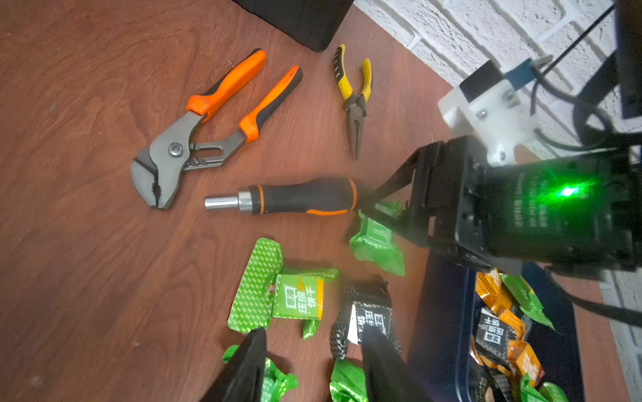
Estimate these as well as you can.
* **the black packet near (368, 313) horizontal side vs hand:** right
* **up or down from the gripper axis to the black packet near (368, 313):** down
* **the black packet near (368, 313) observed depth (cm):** 19.1
